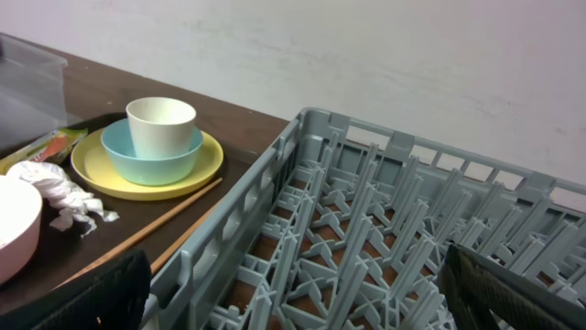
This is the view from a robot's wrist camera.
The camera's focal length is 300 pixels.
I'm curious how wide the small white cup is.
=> 0.068 metres
